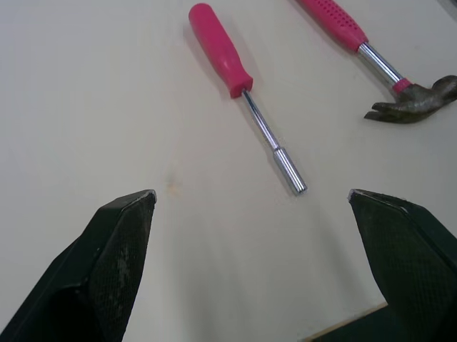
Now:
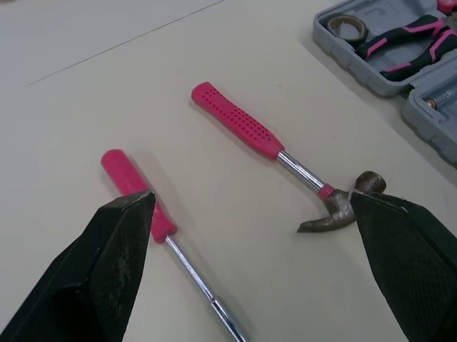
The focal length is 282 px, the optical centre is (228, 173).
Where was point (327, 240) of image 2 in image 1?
[392, 130]
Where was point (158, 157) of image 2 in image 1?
[240, 26]
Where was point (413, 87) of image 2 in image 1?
out of view
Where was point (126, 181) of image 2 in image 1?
[213, 31]
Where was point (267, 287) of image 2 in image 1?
[328, 153]
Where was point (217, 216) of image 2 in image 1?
[290, 87]
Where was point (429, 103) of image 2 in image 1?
out of view
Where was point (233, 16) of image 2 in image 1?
out of view
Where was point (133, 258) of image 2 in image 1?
on the gripper
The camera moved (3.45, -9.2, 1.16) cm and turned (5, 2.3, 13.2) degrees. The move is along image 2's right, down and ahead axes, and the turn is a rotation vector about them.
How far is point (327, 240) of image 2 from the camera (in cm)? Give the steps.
Same point in image 1: (392, 130)
Lens distortion: small
Without the rotation = (392, 130) rotated by (-5, -2.3, -13.2) degrees = (364, 122)
Shift in y = 122 - 240 = -118 px
Pixels from centre = 122 - 173 = -51 px
Depth = (focal length * move down - pixels from centre * move ahead) / shift = (282 * (-9.2) - (-51) * 1.16) / (-118) = (-2594.4 - (-59.16)) / (-118) = -2535.24 / (-118) = 21.5 cm
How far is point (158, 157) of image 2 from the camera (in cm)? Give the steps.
Same point in image 1: (240, 26)
Lens distortion: small
Without the rotation = (240, 26) rotated by (-5, -2.3, -13.2) degrees = (199, 58)
Shift in y = 58 - 157 = -99 px
Pixels from centre = 58 - 173 = -115 px
Depth = (focal length * move down - pixels from centre * move ahead) / shift = (282 * (-9.2) - (-115) * 1.16) / (-99) = (-2594.4 - (-133.4)) / (-99) = -2461 / (-99) = 24.9 cm
